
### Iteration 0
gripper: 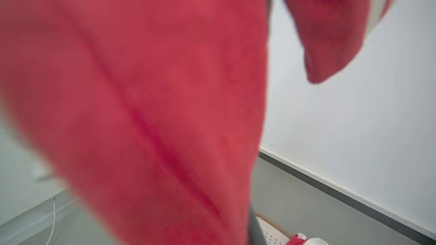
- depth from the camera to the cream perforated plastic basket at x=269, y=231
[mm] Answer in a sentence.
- I'd say 424 mm.
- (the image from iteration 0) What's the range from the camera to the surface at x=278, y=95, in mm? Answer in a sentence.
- Its depth is about 605 mm.
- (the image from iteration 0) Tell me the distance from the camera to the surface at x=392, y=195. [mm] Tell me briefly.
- Depth: 452 mm.

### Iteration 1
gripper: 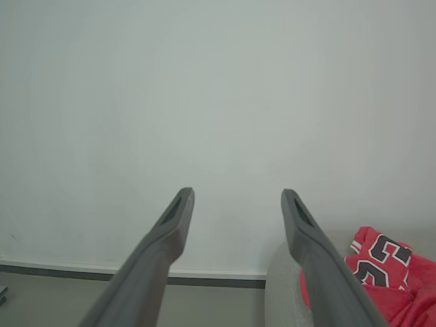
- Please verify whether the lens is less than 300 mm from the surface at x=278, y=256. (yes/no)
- No
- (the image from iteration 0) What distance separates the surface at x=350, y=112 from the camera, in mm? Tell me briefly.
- About 445 mm.
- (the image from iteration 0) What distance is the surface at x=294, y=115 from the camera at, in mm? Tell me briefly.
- Roughly 591 mm.
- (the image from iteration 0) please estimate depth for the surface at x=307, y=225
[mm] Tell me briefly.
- Depth: 515 mm.
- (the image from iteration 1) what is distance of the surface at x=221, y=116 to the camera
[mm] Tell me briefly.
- Approximately 554 mm.
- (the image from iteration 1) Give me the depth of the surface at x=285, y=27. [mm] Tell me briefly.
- Maybe 470 mm.
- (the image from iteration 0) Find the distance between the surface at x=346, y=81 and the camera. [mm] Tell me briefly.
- 421 mm from the camera.
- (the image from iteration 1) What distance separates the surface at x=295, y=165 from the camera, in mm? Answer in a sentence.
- Its depth is about 564 mm.
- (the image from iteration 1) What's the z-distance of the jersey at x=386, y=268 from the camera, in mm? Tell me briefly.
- Looks like 228 mm.
